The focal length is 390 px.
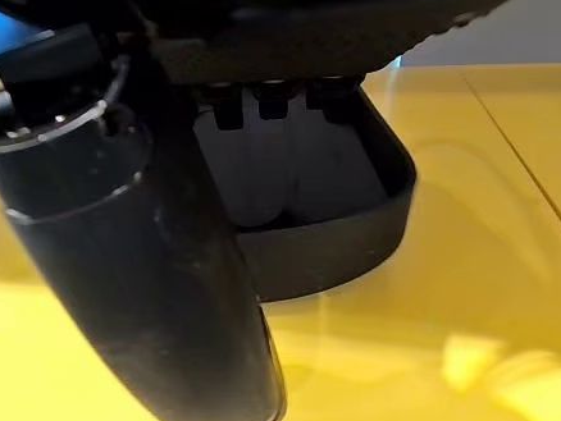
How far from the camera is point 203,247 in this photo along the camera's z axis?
0.063m

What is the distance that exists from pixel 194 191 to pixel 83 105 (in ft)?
0.066

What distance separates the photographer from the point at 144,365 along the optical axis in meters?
0.067

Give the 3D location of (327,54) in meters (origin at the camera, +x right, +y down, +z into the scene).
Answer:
(0.008, -0.027, 0.068)

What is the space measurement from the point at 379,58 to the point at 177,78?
0.037m

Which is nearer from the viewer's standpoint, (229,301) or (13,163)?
(13,163)

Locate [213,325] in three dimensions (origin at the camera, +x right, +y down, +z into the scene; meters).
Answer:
(-0.012, 0.021, 0.069)

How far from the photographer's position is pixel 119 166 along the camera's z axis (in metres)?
0.051

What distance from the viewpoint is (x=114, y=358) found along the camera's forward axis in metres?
0.066

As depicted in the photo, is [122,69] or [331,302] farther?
[331,302]

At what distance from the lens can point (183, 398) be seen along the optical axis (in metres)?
0.073

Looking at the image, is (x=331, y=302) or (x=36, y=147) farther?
(x=331, y=302)

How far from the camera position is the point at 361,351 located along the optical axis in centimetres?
16.0

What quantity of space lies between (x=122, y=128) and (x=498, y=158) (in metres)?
0.295

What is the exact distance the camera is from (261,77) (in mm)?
75

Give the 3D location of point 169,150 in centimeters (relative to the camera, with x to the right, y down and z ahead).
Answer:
(-1.7, -0.9, 5.7)

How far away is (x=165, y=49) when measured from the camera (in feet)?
0.199

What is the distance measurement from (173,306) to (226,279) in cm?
1.0

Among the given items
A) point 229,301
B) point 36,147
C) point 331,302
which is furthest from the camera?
point 331,302

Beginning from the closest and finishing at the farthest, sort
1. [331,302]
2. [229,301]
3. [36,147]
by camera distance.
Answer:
[36,147], [229,301], [331,302]

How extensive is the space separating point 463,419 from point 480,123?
25.9cm

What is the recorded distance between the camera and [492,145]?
0.992 ft
